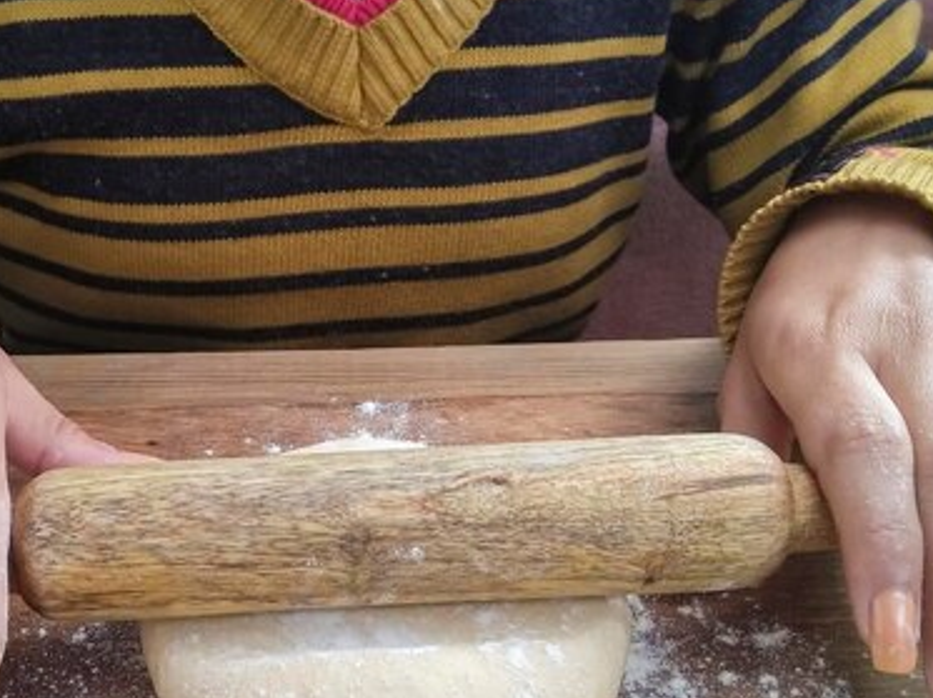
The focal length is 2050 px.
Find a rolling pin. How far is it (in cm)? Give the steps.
Pixel: (411, 524)
Endpoints: (13, 546), (824, 509)
Size in pixels = √((824 - 13)² + (546 - 509)²) = 812 px
Real size ≈ 24.0 cm
Depth = focal length · real size / size in pixels = 2050 · 24.0 / 812 = 60.6 cm
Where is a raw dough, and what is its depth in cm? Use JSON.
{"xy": [391, 696], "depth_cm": 61.0}
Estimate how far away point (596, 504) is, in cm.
60.6
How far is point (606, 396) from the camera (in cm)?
73.7
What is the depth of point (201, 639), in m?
0.626
